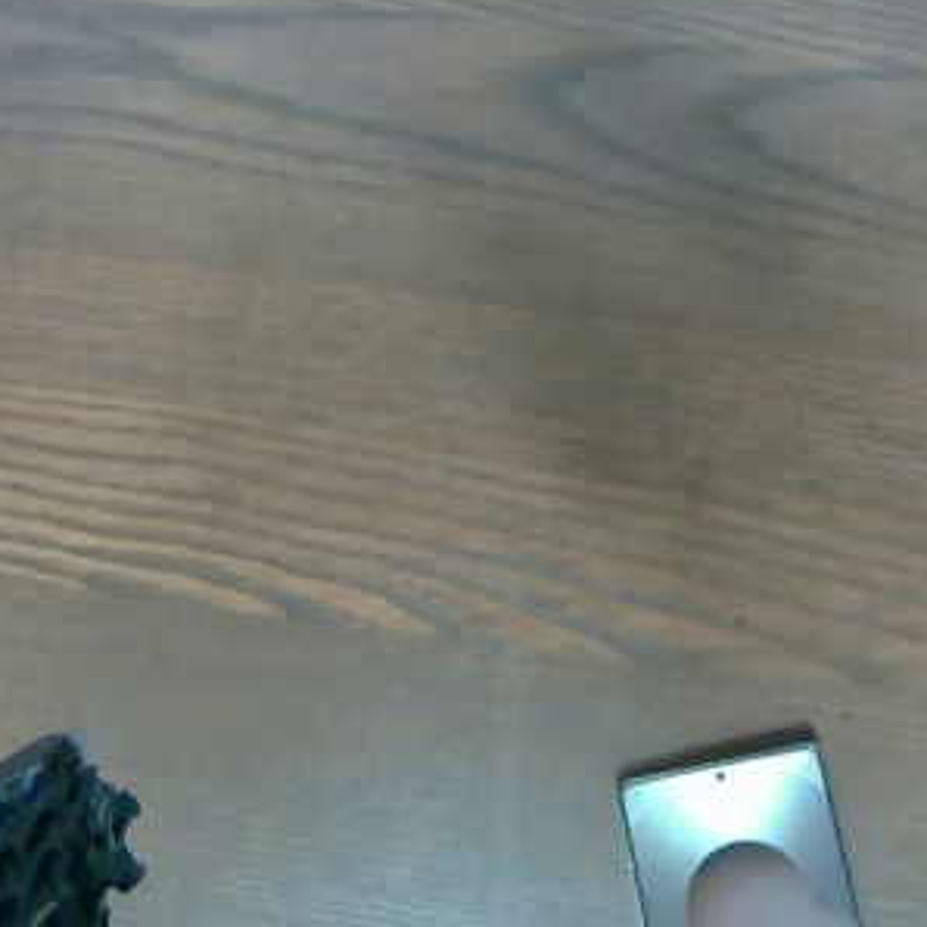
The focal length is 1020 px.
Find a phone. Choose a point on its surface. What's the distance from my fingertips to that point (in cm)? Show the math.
Where the fingertips would meet: at (582, 800), depth ≈ 9.5 cm
Phone: at (732, 832), depth ≈ 36.5 cm
Ahead = object depth - fingertip depth = 36.5 - 9.5 = 27.0 cm
Right of the fingertips ≈ 5.2 cm
Down from the fingertips ≈ 10.7 cm
Distance = √(ahead² + right² + down²) = √(27.0² + 5.2² + 10.7²) = 29.5 cm
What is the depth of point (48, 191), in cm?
44.7
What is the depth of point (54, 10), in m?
0.477
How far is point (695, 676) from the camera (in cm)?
39.1
